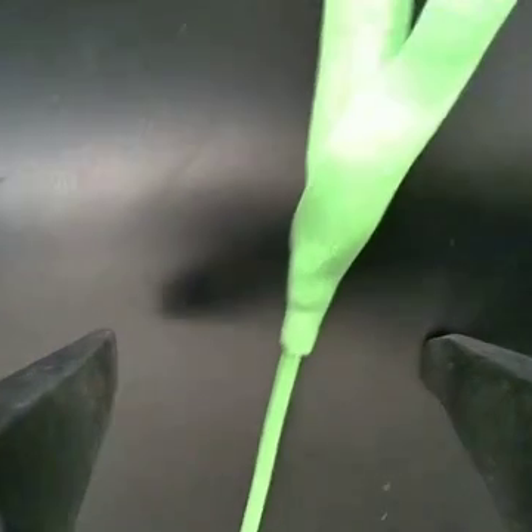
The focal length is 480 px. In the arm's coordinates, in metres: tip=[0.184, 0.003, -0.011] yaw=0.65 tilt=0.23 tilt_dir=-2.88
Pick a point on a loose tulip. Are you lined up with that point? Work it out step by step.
Loose tulip: pixel (330, 281)
Where the gripper would land: (289, 342)
Error right in the image ~ 0.009 m
Error up in the image ~ 0.016 m
Image right, in the arm's axes = (cos(yaw), sin(yaw)) = (cos(0.65), sin(0.65)) = (0.796, 0.605)
Image up, in the arm's axes = (-sin(yaw), cos(yaw)) = (-0.605, 0.796)
Move = error right * image right + error up * image up = 0.009 * (0.796, 0.605) + 0.016 * (-0.605, 0.796) = (-0.003, 0.018) m
New position = tip + move = (0.184, 0.003) + (-0.003, 0.018) = (0.181, 0.021) m
Length of the move = sqrt((-0.003)**2 + 0.018**2) = 0.018 m
Lined up (within 0.02 m)? 0.018 < 0.02, so yes
